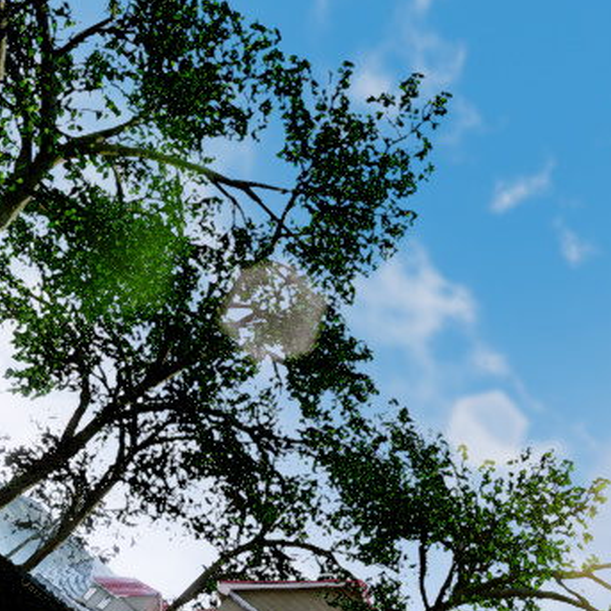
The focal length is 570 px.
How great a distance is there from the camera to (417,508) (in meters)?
14.1

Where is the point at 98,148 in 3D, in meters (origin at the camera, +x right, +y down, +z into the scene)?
(-4.10, -3.10, 13.26)

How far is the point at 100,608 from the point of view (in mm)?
68791

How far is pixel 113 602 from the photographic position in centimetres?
6844

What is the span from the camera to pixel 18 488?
2838 cm

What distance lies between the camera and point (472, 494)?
9983mm

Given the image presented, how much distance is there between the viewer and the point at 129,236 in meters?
11.4

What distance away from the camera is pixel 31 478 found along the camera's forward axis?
28.7 m

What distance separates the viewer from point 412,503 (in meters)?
14.8

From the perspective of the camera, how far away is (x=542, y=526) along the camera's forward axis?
14591mm
